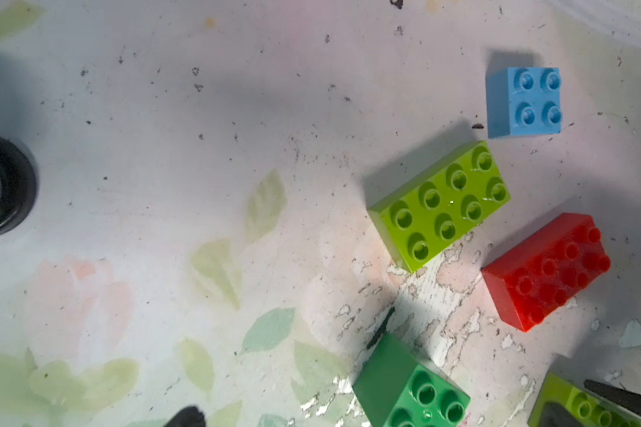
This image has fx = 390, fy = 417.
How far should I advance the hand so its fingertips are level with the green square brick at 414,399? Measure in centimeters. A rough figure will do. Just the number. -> 4
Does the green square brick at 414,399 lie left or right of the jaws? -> right
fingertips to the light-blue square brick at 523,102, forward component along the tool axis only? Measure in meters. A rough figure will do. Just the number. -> 0.13
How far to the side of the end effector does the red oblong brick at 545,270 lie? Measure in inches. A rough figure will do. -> right: 4
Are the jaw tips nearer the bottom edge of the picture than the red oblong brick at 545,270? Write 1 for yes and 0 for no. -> 1
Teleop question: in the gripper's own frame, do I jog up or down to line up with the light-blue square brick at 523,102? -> up
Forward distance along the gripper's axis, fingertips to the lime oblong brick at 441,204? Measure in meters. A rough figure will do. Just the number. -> 0.10
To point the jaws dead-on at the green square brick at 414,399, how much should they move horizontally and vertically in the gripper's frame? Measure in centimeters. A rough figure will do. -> right: 2 and down: 6
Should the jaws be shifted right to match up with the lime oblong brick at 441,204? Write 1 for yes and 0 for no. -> 1
